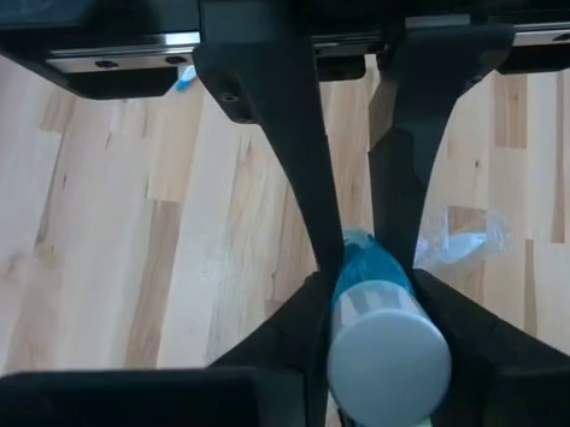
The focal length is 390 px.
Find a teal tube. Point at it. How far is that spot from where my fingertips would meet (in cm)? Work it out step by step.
Where the fingertips would meet: at (372, 282), depth ≈ 11.0 cm
Teal tube: at (377, 313), depth ≈ 6.8 cm
Forward = object depth - fingertip depth = 6.8 - 11.0 = -4.2 cm
Right of the fingertips ≈ -0.3 cm
Down from the fingertips ≈ -0.2 cm
Distance = √(forward² + right² + down²) = √((-4.2)² + (-0.3)² + (-0.2)²) = 4.2 cm
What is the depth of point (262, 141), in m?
0.40
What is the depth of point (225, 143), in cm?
40.0
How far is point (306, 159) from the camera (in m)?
0.10
